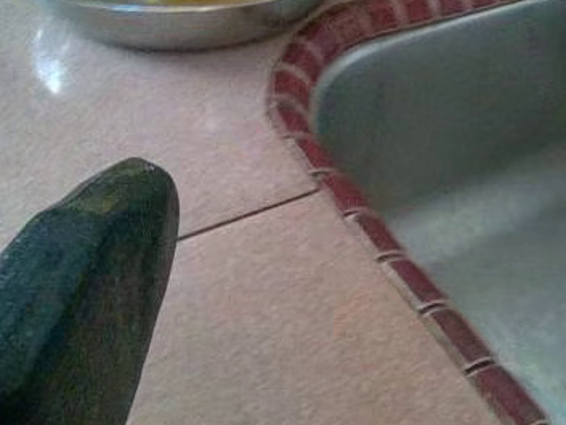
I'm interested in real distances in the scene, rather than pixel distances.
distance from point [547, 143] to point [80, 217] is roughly 15.1 in
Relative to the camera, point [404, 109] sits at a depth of 12.6 in.
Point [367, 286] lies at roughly 6.9 in from the camera.
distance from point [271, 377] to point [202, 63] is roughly 5.4 in
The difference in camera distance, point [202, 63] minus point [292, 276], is 2.9 in.
